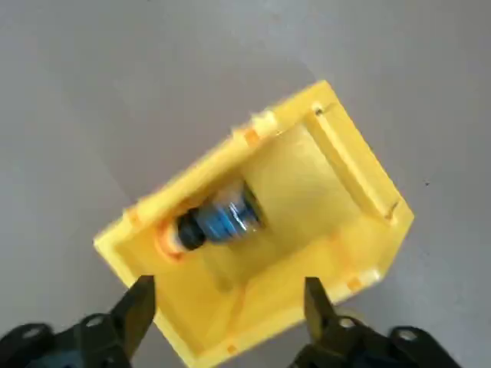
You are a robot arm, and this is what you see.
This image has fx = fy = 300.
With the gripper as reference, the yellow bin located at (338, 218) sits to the right.
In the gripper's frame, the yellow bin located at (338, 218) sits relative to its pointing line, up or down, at 0.02 meters up.
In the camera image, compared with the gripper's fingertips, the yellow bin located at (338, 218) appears higher.
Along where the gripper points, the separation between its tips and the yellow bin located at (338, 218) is 0.07 meters.
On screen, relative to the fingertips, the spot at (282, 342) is lower.
